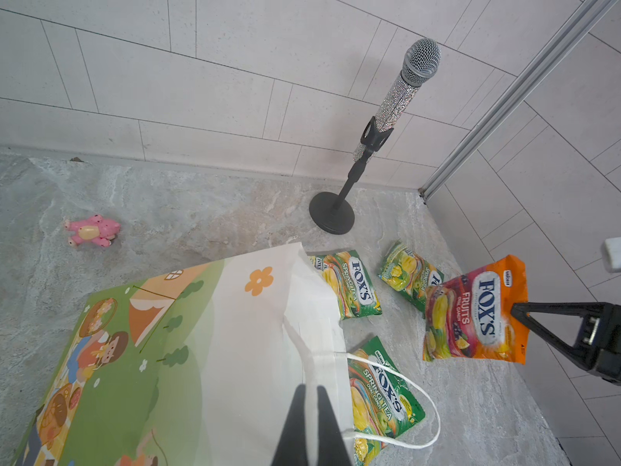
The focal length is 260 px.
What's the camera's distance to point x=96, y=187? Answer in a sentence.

Point x=96, y=187 has a depth from the camera of 17.7 in.

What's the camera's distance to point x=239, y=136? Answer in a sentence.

Point x=239, y=136 has a depth from the camera of 21.9 in.

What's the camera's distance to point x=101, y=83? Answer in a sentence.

Point x=101, y=83 has a depth from the camera of 16.7 in.

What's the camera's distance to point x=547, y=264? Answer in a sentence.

Point x=547, y=264 has a depth from the camera of 22.5 in.

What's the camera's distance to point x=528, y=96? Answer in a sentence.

Point x=528, y=96 has a depth from the camera of 24.2 in.

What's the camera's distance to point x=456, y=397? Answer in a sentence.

Point x=456, y=397 has a depth from the camera of 18.2 in.

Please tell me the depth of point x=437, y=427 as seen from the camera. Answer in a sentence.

Looking through the camera, point x=437, y=427 is about 16.5 in away.

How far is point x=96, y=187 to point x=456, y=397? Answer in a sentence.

Point x=456, y=397 lies at a distance from point x=96, y=187 of about 28.7 in.

